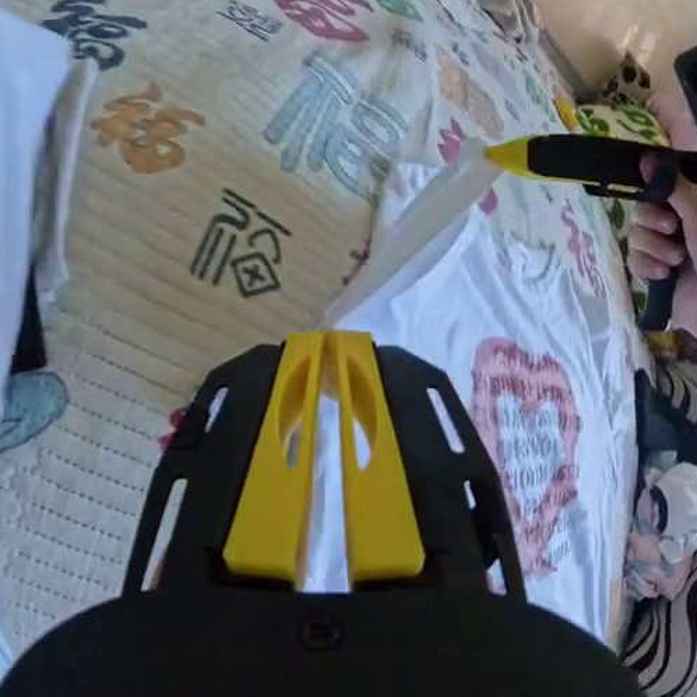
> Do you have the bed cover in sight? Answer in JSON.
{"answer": true}
